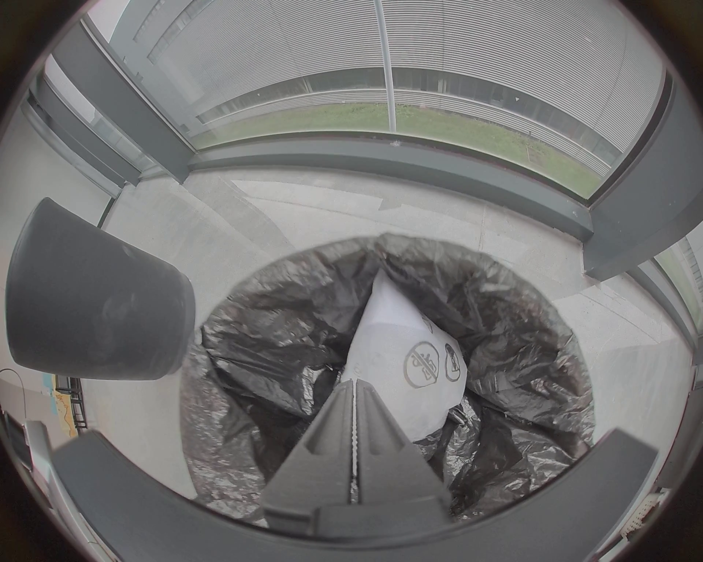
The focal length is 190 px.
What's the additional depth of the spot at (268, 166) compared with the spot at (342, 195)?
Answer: approx. 0.097 metres
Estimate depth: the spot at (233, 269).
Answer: approx. 0.399 metres
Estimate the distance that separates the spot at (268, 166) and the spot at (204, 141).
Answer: approx. 0.448 metres
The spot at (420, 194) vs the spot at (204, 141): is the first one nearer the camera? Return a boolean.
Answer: true
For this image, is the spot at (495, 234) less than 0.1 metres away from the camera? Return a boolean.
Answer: false
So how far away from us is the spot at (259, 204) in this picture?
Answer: approx. 0.446 metres
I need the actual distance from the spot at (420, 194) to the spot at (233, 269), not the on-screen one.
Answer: approx. 0.441 metres
